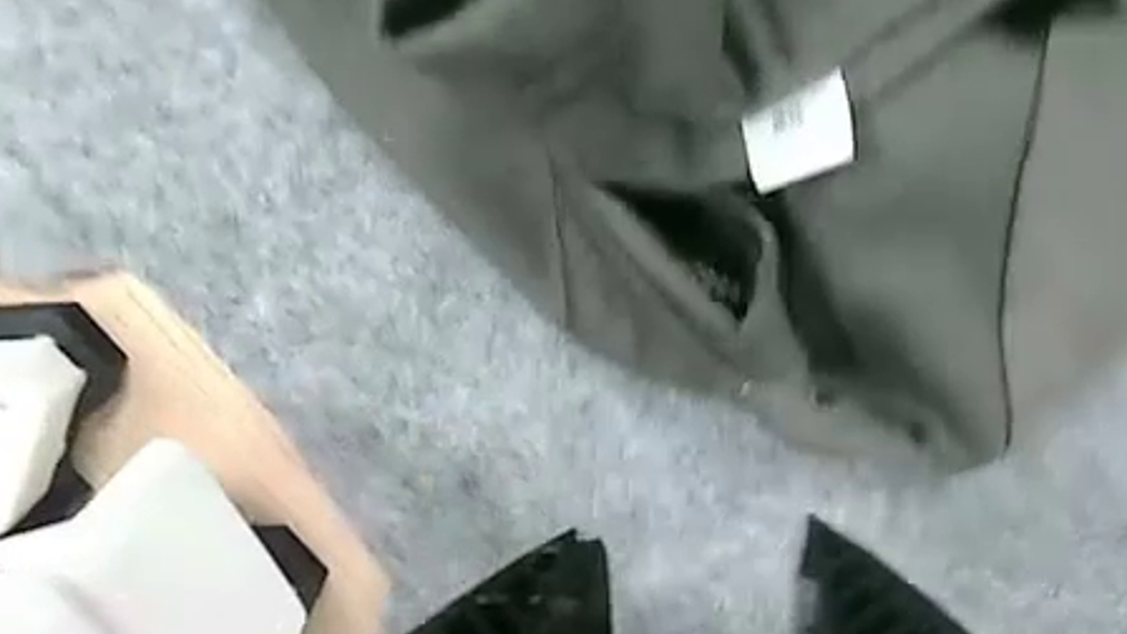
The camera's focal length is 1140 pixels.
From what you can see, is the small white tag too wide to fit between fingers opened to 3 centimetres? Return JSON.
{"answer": false}
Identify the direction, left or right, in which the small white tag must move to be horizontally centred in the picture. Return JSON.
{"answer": "left"}
